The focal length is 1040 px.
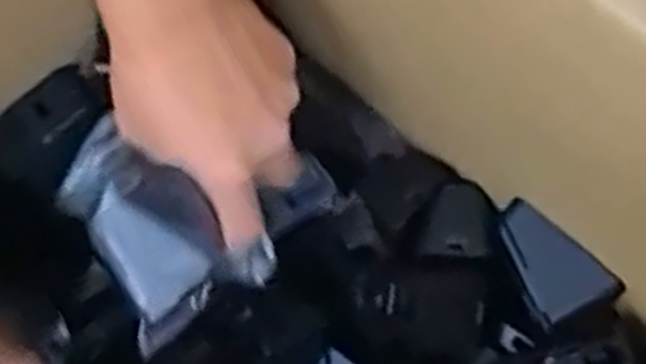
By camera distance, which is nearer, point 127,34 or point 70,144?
point 127,34

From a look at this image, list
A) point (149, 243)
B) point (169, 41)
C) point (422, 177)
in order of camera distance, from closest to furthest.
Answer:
point (169, 41)
point (149, 243)
point (422, 177)

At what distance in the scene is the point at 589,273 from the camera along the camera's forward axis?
510 mm

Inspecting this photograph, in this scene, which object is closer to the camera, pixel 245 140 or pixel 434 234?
pixel 245 140

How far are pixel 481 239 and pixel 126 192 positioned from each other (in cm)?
18.2

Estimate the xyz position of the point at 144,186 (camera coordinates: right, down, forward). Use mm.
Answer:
(-87, 2, 509)

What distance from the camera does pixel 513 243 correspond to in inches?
20.22

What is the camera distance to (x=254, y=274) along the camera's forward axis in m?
0.532

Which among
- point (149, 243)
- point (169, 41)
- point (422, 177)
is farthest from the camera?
point (422, 177)

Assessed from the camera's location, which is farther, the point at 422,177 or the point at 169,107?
the point at 422,177

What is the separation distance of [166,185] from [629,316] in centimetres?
23.9

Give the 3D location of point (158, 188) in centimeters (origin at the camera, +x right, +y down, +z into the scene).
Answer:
(-8.1, 0.3, 51.1)

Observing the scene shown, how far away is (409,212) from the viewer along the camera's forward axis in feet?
1.787

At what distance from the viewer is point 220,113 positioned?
425mm

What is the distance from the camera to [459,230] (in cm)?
54.2

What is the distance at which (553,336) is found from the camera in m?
0.525

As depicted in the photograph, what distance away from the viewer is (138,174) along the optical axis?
500mm

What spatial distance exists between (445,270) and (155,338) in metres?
0.150

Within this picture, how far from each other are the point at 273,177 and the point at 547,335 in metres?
0.163

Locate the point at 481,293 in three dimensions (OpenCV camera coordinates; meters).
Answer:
(0.079, 0.056, 0.525)

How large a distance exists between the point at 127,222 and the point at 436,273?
15.7 centimetres

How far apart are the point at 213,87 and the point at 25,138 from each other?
18.7 cm

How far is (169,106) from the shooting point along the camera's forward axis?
0.424 m
